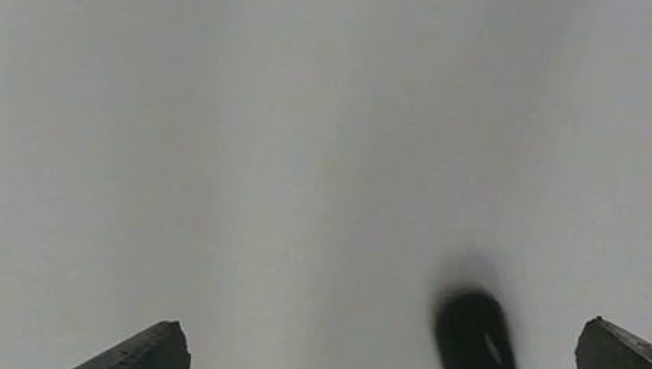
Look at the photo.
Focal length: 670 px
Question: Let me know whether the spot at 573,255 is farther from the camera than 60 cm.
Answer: nope

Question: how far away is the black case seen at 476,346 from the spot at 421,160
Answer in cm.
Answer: 10.3

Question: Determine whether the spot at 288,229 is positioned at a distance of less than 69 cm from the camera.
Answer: yep

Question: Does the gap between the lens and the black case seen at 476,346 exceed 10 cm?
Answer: yep

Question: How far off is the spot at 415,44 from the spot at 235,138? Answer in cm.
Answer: 10.9

